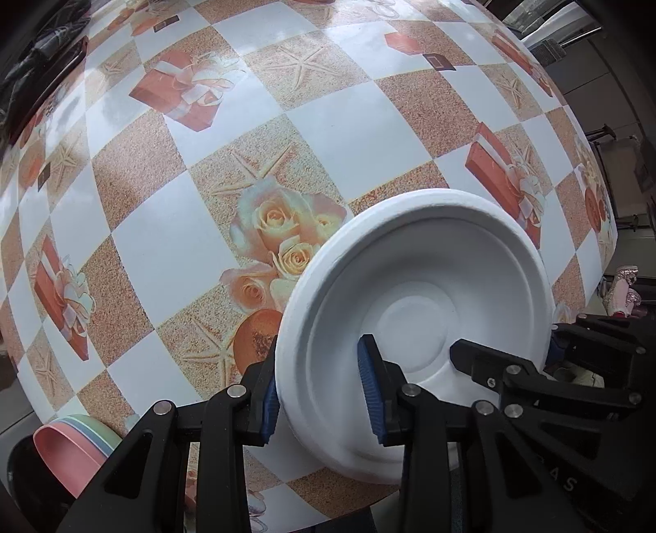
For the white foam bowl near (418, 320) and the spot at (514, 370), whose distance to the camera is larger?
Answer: The white foam bowl near (418, 320)
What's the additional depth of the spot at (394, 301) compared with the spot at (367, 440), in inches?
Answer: 1.1 inches
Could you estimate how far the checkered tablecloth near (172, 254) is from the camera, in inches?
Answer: 4.6 inches
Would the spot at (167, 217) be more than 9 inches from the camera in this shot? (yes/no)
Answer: No
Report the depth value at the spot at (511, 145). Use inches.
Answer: 5.3 inches
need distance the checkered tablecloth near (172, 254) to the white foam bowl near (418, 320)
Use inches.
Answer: 5.3 inches
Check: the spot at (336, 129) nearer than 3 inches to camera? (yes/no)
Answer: No
